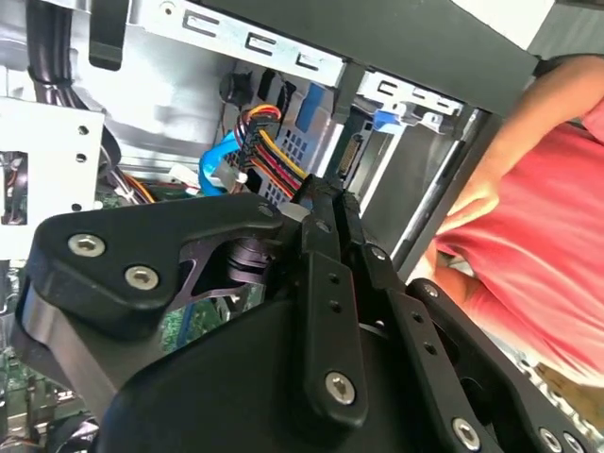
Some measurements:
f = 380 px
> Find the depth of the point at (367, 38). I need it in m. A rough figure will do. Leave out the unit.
0.15
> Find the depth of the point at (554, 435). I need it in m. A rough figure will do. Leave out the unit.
0.08
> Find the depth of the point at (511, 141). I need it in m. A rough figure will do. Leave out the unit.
0.55
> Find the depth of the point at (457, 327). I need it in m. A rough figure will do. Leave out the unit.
0.11
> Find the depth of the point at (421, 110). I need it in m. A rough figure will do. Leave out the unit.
0.22
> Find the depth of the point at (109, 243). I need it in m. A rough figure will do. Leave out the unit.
0.07
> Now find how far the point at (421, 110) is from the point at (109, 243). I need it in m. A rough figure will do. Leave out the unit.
0.19
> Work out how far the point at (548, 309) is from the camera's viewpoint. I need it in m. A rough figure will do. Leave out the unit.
0.67
